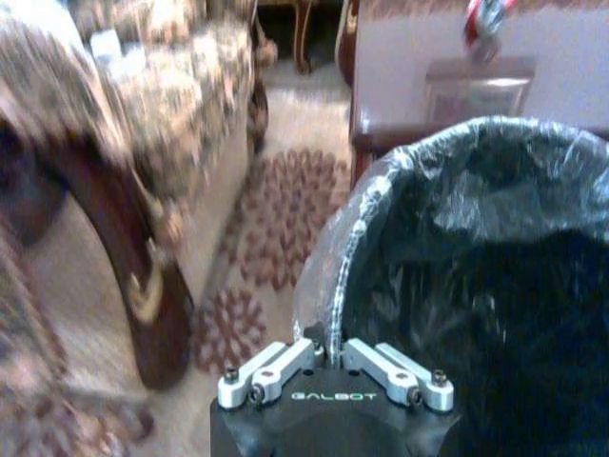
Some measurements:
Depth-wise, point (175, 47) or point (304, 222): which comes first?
point (175, 47)
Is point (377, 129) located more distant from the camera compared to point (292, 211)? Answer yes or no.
No.
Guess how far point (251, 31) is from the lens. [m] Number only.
1.038
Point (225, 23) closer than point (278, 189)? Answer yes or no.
Yes.
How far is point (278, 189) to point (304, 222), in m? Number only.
0.180
